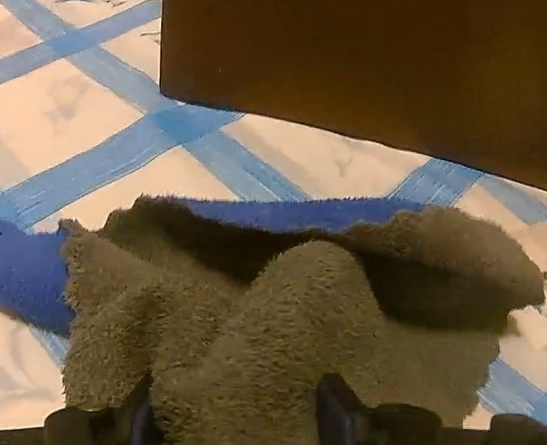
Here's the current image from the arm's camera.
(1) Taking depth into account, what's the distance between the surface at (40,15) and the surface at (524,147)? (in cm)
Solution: about 33.5 centimeters
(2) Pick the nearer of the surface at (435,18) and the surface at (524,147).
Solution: the surface at (435,18)
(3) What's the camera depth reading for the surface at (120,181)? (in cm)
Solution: about 24.5 centimeters
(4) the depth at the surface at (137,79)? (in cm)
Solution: about 30.2 centimeters
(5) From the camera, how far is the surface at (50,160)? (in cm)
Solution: about 24.7 centimeters
